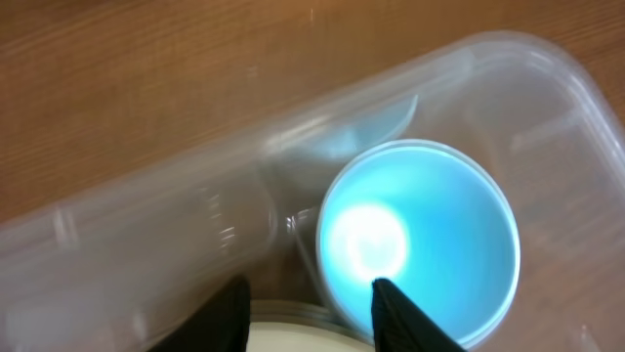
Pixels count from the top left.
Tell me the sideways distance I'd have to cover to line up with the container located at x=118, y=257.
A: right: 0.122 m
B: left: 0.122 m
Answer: B
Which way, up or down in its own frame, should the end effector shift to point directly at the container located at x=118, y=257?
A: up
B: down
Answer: B
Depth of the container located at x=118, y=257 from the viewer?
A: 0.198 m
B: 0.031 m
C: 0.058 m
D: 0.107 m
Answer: A
